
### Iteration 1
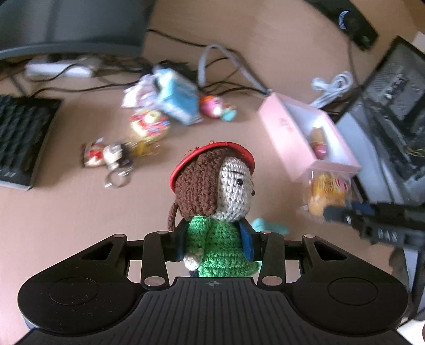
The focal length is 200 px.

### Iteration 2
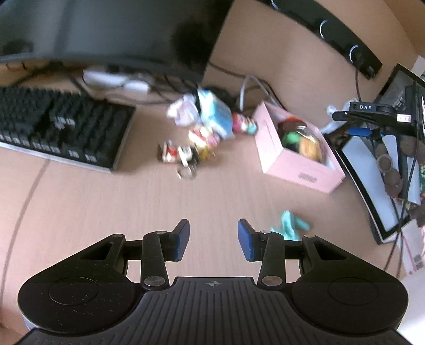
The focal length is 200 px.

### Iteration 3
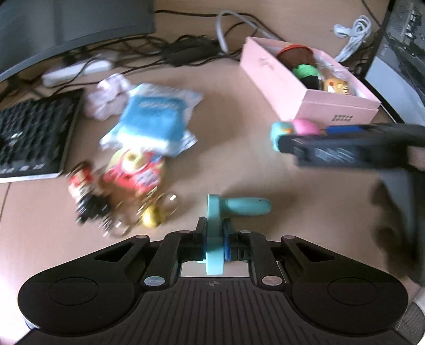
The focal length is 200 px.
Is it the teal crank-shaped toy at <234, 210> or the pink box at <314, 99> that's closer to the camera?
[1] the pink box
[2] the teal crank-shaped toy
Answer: 2
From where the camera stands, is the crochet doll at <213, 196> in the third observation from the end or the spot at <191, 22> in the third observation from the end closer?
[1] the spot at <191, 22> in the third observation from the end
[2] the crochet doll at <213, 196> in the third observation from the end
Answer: 2
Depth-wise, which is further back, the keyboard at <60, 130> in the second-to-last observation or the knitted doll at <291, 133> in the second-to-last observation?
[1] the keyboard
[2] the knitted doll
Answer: 2
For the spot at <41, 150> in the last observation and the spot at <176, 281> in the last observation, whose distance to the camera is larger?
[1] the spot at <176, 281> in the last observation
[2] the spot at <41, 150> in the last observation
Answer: 2
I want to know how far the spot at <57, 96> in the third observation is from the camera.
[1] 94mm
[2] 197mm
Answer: 2
